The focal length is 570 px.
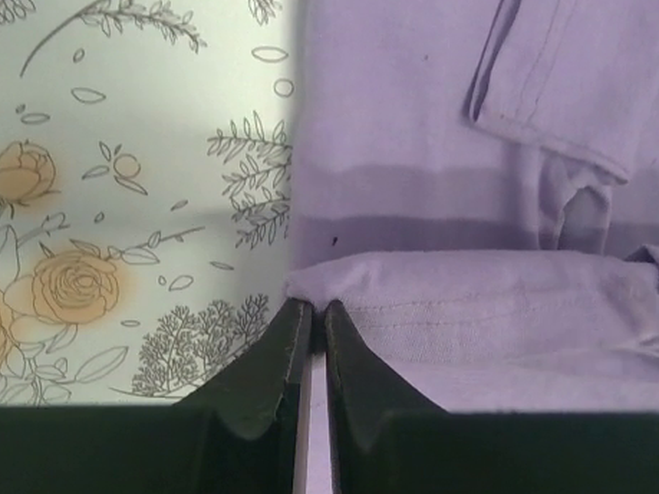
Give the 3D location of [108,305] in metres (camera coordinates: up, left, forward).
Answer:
(-0.019, 0.074, 0.187)

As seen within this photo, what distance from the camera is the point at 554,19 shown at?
0.190 metres

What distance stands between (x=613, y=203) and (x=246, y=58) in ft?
0.539

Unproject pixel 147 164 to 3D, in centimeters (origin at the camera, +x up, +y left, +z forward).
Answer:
(2.6, 5.7, 17.4)

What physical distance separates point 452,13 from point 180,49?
88mm

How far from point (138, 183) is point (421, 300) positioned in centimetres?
9.4

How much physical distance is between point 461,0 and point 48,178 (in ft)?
0.462

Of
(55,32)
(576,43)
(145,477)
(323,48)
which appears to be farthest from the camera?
(576,43)

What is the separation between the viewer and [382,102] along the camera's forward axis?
18.5 centimetres

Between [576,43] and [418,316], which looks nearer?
[418,316]

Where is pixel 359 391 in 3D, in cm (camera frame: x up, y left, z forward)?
(-2.2, -0.4, 8.4)

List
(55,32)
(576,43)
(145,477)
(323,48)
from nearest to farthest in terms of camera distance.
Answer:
1. (145,477)
2. (55,32)
3. (323,48)
4. (576,43)

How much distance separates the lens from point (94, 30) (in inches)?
6.13

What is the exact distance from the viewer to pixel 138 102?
167 millimetres

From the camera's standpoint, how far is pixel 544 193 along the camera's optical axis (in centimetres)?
21.4

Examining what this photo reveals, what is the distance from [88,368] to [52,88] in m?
0.094

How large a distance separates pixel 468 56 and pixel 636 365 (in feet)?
0.396

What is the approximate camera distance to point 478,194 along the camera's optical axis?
8.22 inches

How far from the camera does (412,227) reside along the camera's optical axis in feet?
0.674

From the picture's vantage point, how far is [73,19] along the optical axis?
0.153 metres

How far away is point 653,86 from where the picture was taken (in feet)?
0.676

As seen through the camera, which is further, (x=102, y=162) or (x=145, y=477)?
(x=102, y=162)
